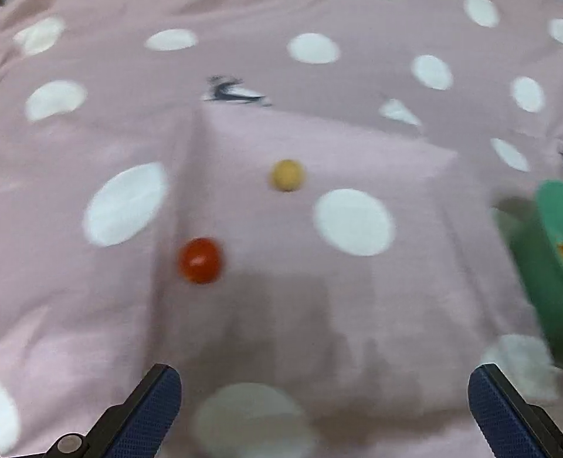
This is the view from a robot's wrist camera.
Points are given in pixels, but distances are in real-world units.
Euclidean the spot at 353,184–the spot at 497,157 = 10.5 inches.
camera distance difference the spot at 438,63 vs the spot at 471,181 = 7.6 inches.
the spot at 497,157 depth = 17.3 inches.
